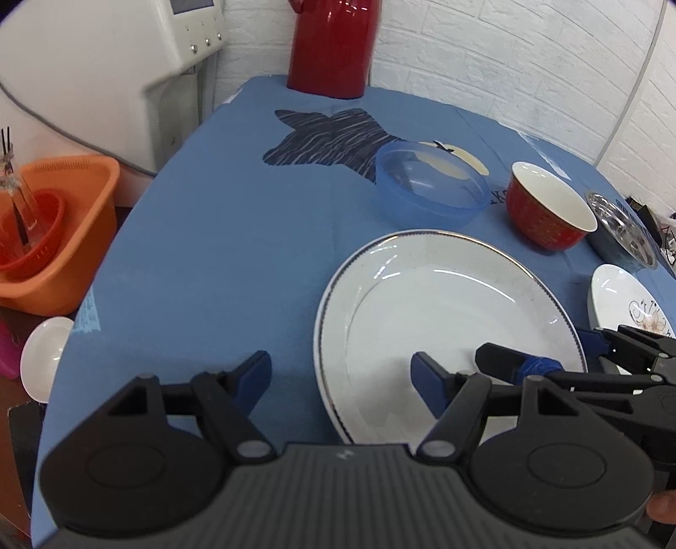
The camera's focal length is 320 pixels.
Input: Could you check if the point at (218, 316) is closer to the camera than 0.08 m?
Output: No.
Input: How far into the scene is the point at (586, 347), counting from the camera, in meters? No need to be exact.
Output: 0.17
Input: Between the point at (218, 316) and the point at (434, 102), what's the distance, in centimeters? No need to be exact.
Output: 59
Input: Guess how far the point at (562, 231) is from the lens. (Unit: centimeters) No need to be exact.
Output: 24
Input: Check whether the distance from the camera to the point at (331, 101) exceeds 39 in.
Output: No.
